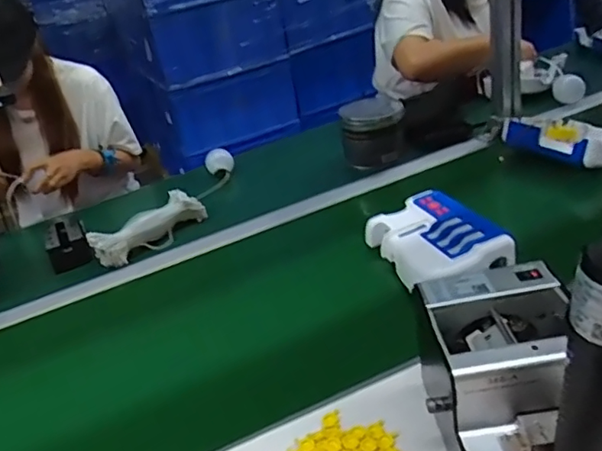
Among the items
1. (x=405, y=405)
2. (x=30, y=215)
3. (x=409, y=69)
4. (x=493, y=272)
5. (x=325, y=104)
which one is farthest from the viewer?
(x=325, y=104)

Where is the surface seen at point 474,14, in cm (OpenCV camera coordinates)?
(41.7, -51.0, 131.4)

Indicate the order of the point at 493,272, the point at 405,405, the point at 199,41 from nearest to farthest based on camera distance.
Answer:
the point at 493,272, the point at 405,405, the point at 199,41

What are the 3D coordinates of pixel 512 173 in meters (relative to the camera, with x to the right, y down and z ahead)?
(0.398, -0.099, 1.048)

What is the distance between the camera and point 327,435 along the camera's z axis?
0.57 meters

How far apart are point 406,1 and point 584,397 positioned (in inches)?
42.36

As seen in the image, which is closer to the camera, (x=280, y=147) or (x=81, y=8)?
(x=280, y=147)

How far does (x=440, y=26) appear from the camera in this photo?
1.33 m

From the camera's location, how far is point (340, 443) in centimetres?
56.2

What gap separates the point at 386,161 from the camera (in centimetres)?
107.3

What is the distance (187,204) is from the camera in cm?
100.8

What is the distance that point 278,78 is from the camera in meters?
2.02

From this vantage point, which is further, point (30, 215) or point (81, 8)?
point (81, 8)

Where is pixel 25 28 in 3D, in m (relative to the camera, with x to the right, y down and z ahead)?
(-0.540, -0.387, 1.020)

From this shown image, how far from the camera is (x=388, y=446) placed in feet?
1.84

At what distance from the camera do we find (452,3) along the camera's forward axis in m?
1.35

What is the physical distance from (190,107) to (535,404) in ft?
5.99

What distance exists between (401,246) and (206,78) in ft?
4.76

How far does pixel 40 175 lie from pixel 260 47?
1.06 meters

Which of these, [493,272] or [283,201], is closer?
[493,272]

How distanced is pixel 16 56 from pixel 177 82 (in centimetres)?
98.3

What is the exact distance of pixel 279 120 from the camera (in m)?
2.14

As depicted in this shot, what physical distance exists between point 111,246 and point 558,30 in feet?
3.26
